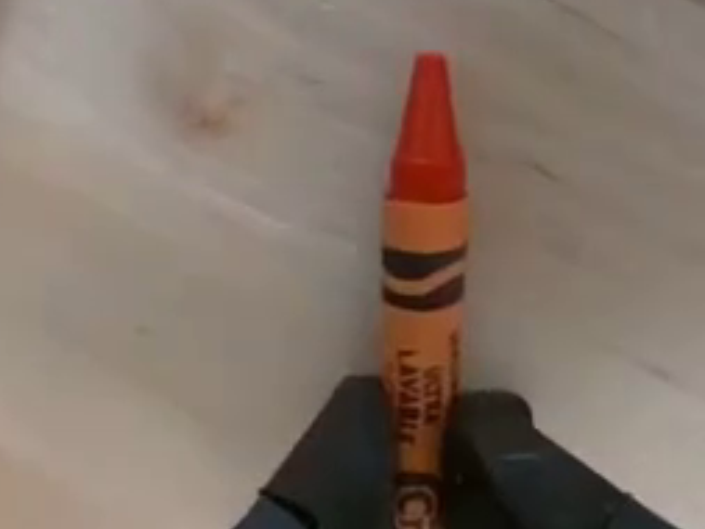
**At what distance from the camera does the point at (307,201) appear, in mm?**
101 mm.

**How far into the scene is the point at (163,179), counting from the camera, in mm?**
102 mm.

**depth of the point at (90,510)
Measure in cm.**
12 cm.

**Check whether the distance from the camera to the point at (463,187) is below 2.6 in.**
No.

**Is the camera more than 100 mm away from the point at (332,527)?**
No.

